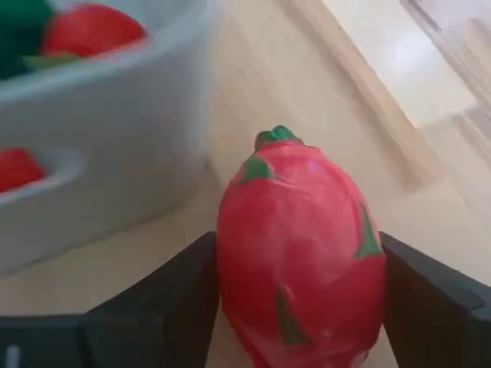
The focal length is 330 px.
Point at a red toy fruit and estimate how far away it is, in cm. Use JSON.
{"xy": [303, 260], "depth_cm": 7.5}
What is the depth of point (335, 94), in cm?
15.8
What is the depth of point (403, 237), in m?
0.13
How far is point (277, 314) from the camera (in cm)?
7.5
